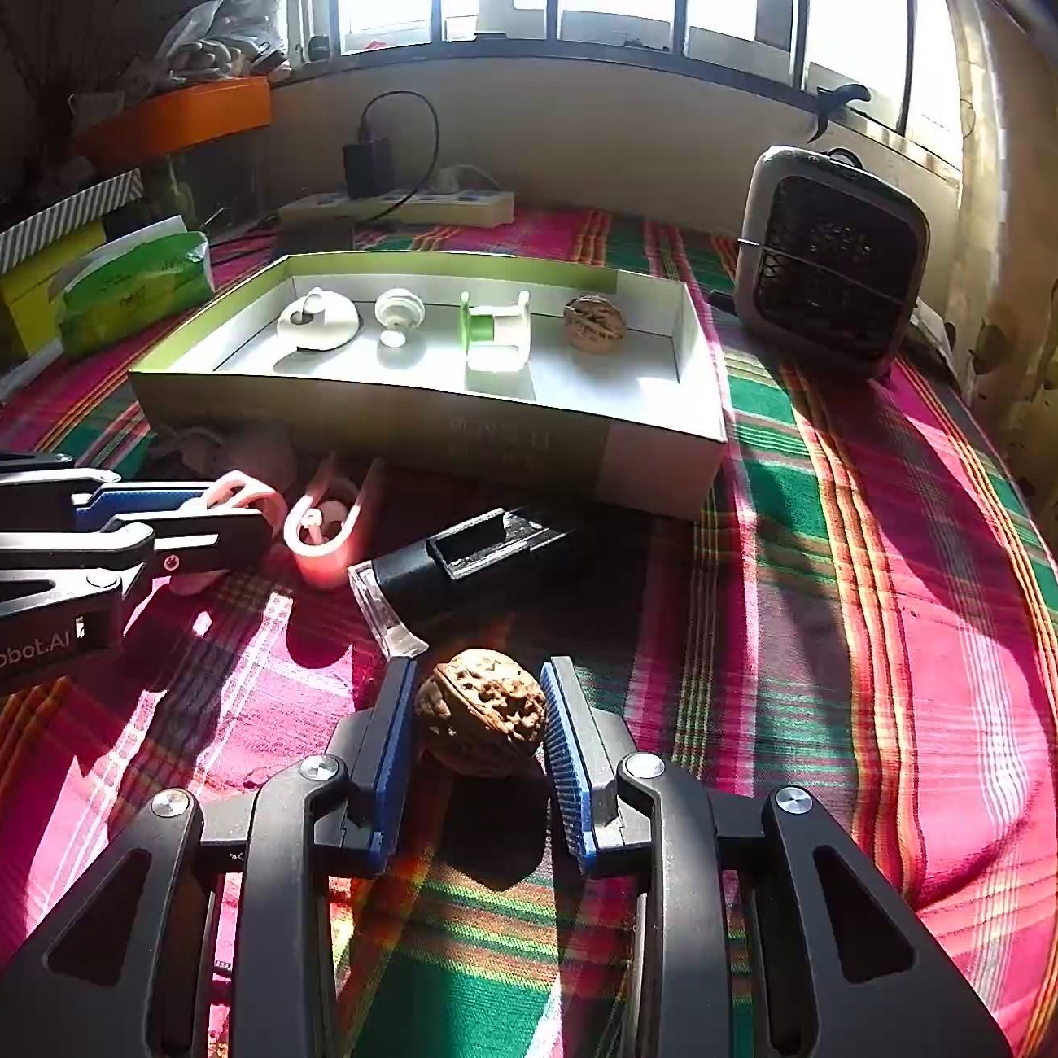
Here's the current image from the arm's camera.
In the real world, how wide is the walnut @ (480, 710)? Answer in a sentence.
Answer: The span of the walnut @ (480, 710) from edge to edge is 2.9 cm.
